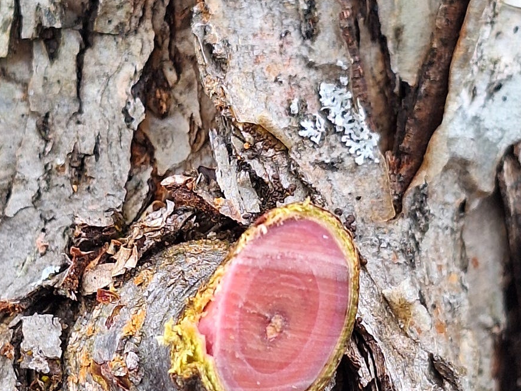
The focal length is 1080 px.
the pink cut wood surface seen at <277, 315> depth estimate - 10.0 cm
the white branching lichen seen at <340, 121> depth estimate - 11.9 cm
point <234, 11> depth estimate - 11.7 cm
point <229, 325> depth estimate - 9.8 cm
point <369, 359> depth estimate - 11.3 cm
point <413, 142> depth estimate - 12.3 cm
